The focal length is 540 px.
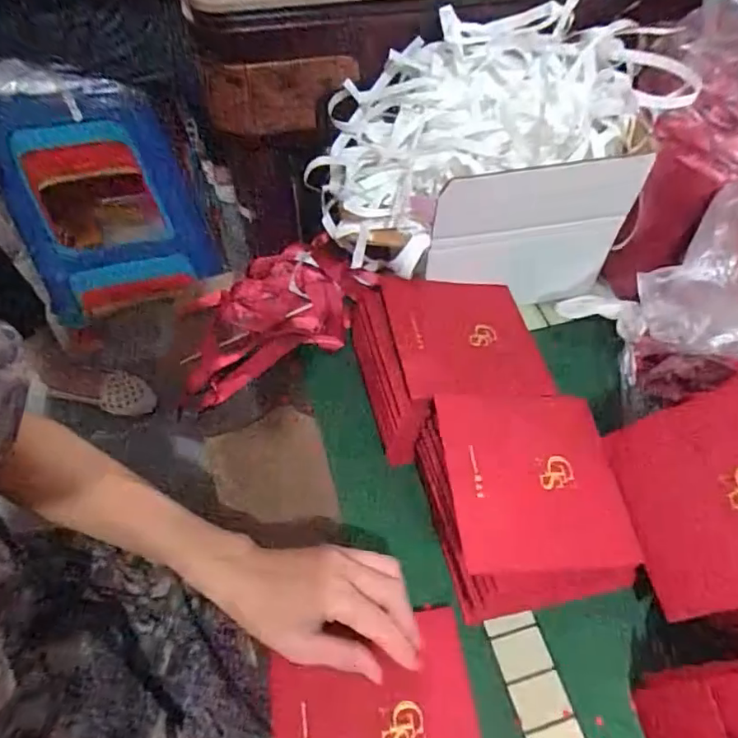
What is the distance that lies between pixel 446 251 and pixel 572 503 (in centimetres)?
24.6

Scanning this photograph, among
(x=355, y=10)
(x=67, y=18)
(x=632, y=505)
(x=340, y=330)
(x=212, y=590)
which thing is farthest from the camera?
(x=67, y=18)

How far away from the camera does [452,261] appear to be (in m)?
0.519

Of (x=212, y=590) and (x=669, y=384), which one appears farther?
(x=669, y=384)

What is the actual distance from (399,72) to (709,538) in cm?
45.6

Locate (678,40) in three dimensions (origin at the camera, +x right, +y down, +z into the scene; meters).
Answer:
(0.263, -0.279, 0.461)

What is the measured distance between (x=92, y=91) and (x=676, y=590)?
954 millimetres

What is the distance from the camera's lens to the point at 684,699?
36.5cm

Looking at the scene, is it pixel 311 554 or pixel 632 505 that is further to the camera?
pixel 632 505

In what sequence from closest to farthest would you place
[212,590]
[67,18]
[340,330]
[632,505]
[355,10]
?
1. [212,590]
2. [632,505]
3. [355,10]
4. [340,330]
5. [67,18]

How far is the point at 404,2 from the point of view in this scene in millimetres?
460

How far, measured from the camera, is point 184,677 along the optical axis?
477 mm

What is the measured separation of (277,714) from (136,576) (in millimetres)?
201

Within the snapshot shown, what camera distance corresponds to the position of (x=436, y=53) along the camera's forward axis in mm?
475

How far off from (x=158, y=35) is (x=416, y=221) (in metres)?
0.625

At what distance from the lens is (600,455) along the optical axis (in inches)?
17.09

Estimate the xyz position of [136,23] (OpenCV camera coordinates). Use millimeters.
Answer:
(-342, -508, 799)

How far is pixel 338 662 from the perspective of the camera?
0.363m

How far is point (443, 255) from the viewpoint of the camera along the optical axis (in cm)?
50.9

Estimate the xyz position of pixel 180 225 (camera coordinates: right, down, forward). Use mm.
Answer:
(-365, -279, 1053)

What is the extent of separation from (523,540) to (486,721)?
0.130 m

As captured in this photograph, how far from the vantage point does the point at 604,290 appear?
1.946 feet

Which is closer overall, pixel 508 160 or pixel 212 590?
pixel 212 590
